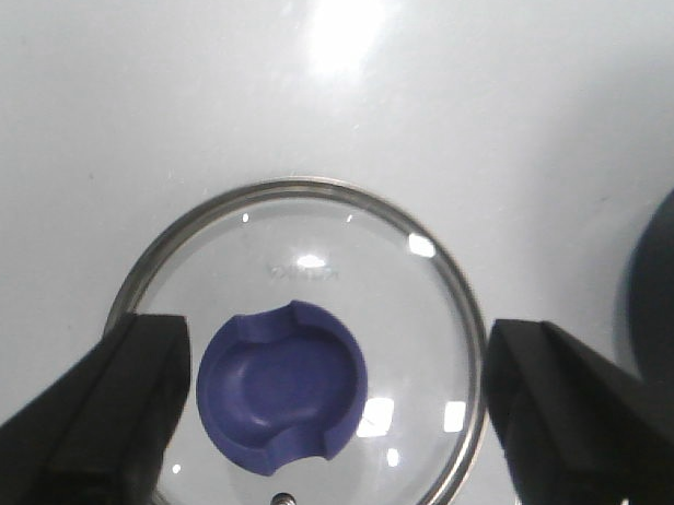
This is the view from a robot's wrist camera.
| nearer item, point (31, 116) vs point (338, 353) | Point (338, 353). |
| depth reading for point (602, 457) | 7 cm. |
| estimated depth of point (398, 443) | 24 cm. |
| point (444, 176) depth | 26 cm. |
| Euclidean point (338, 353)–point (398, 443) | 7 cm. |
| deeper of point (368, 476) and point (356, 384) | Point (368, 476). |
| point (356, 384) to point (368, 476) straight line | 7 cm. |
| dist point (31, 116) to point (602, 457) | 28 cm. |
